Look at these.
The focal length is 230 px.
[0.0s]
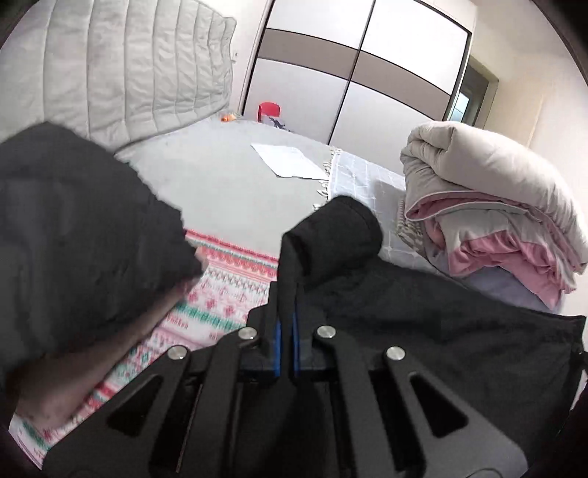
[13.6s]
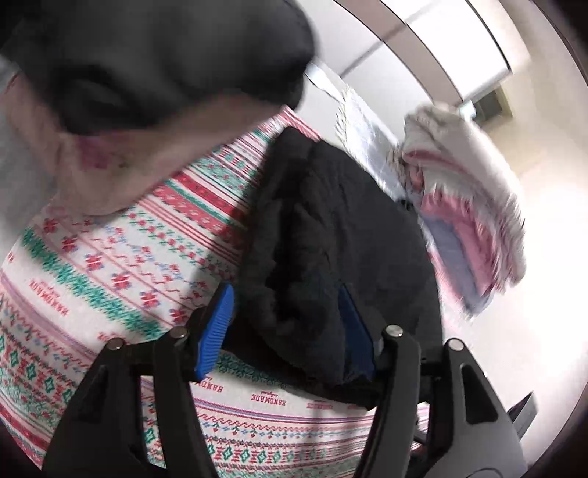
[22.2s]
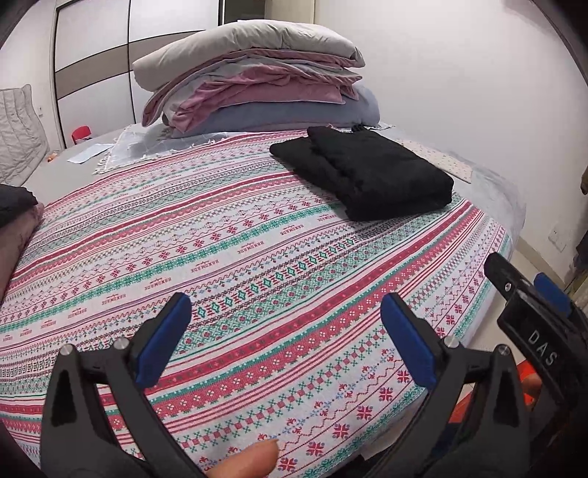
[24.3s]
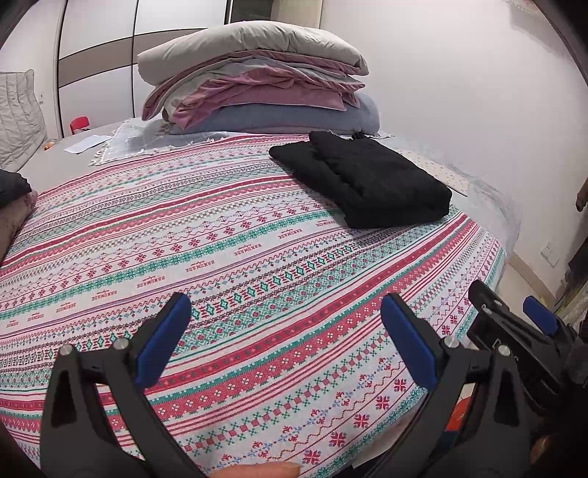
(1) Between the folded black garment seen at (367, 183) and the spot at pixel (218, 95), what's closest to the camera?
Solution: The folded black garment seen at (367, 183).
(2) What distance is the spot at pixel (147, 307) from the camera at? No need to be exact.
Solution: Roughly 20 cm.
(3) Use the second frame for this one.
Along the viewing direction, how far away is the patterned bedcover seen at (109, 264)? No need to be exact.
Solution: Roughly 13 cm.
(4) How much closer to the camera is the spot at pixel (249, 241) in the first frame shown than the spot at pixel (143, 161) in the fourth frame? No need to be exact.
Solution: 7 cm.
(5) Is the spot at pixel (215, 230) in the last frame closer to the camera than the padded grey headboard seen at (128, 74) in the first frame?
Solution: Yep.
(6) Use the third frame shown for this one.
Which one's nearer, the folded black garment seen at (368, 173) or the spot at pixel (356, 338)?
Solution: The spot at pixel (356, 338).
